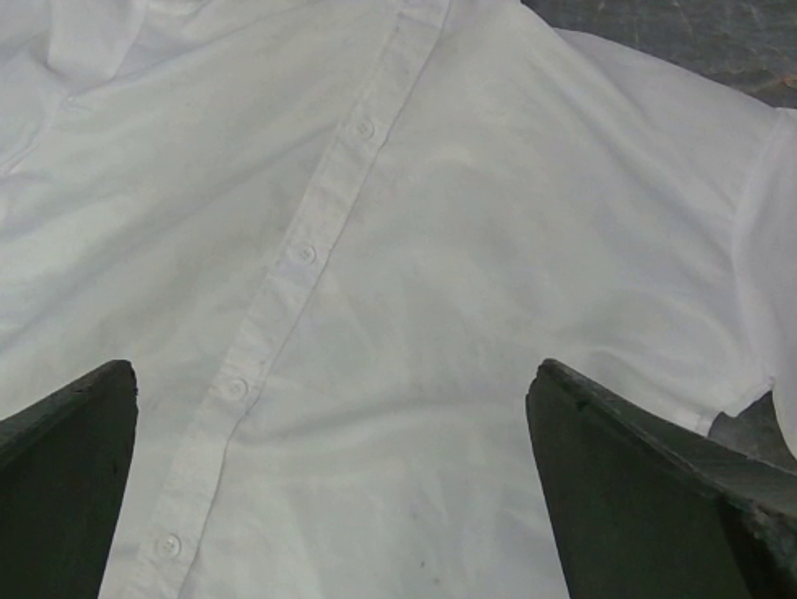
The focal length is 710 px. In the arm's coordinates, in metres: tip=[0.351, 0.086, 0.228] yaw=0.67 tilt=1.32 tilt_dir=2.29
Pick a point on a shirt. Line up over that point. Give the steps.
Shirt: at (358, 192)
Where the gripper would land: (415, 506)
Error right in the picture ≈ -0.025 m
Error up in the picture ≈ 0.169 m
Picture right, in the arm's axes = (cos(yaw), sin(yaw)) = (cos(0.67), sin(0.67)) = (0.784, 0.621)
Picture up, in the arm's axes = (-sin(yaw), cos(yaw)) = (-0.621, 0.784)
Move = error right × picture right + error up × picture up = -0.025 × (0.784, 0.621) + 0.169 × (-0.621, 0.784) = (-0.125, 0.117) m
Goal = tip + move = (0.351, 0.086) + (-0.125, 0.117) = (0.226, 0.203) m
Length of the move = √((-0.125)² + 0.117²) = 0.171 m
Lined up already (within 0.02 m)? 0.171 ≥ 0.02, so no
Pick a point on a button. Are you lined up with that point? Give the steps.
Button: at (166, 547)
Where the gripper would land: (415, 506)
Error right in the picture ≈ -0.128 m
Error up in the picture ≈ -0.018 m
Picture right, in the arm's axes = (cos(yaw), sin(yaw)) = (cos(0.67), sin(0.67)) = (0.784, 0.621)
Picture up, in the arm's axes = (-sin(yaw), cos(yaw)) = (-0.621, 0.784)
Move = error right × picture right + error up × picture up = -0.128 × (0.784, 0.621) + (-0.018) × (-0.621, 0.784) = (-0.089, -0.094) m
Goal = tip + move = (0.351, 0.086) + (-0.089, -0.094) = (0.262, -0.008) m
Length of the move = √((-0.089)² + (-0.094)²) = 0.129 m
Lined up (within 0.02 m)? 0.129 ≥ 0.02, so no
